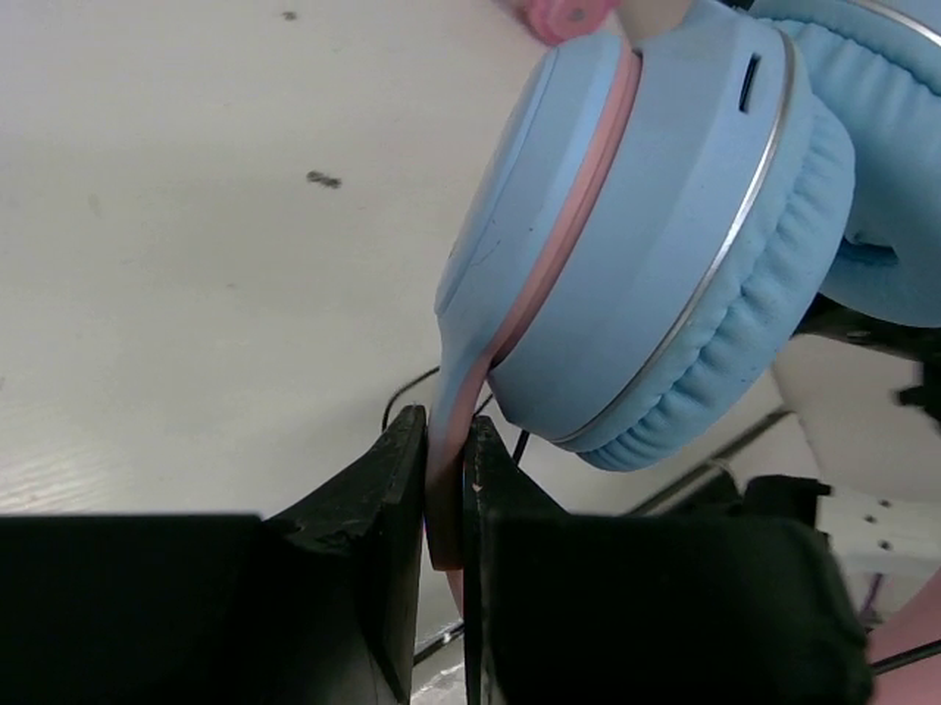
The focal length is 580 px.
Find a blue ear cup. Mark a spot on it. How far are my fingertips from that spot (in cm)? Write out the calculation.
Where the fingertips would meet: pixel (447, 422), depth ≈ 14.9 cm
Blue ear cup: pixel (694, 272), depth ≈ 9.1 cm
Ahead = object depth − fingertip depth = 9.1 − 14.9 = -5.8 cm
Right of the fingertips ≈ 4.1 cm
Down from the fingertips ≈ -3.0 cm
Straight-line distance = √(ahead² + right² + down²) = √((-5.8)² + 4.1² + (-3.0)²) = 7.7 cm
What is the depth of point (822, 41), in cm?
9.9
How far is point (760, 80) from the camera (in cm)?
8.7
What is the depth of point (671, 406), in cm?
10.4
